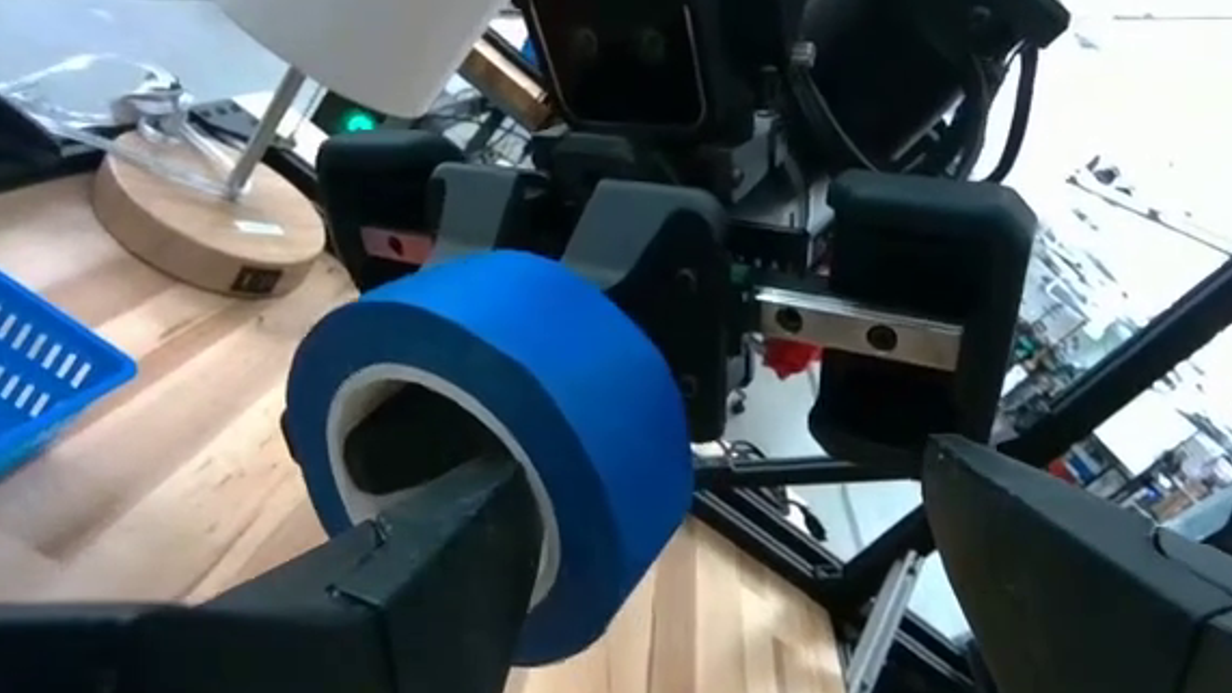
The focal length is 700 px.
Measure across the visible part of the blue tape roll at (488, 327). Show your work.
Real size ≈ 5.8 cm
Edge pixels: (326, 315), (661, 548)
Size in the image = sqrt((661 - 326)^2 + (548 - 315)^2) = 408 px
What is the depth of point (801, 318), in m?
0.156
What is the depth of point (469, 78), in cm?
160.5
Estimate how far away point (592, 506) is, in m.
0.091
